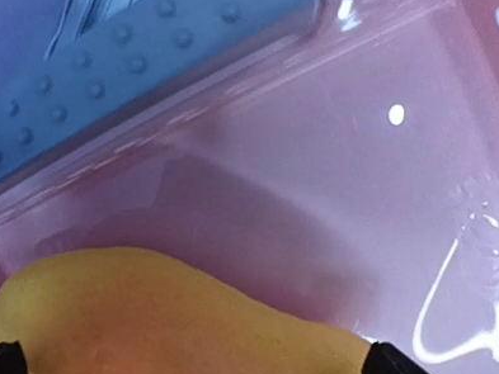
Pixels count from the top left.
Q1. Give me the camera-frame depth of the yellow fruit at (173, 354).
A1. about 0.094 metres

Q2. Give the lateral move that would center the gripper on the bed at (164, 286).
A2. can't see any bed

